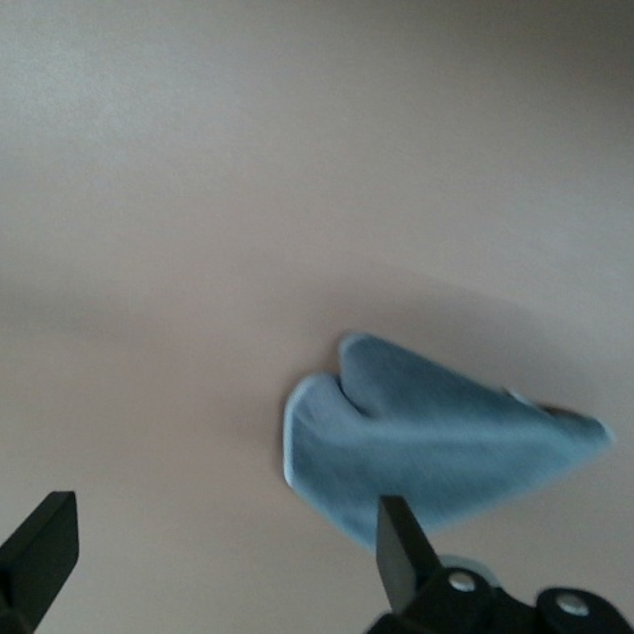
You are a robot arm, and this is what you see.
Measured at the fingertips, my distance to the towel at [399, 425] is 22.5 cm.
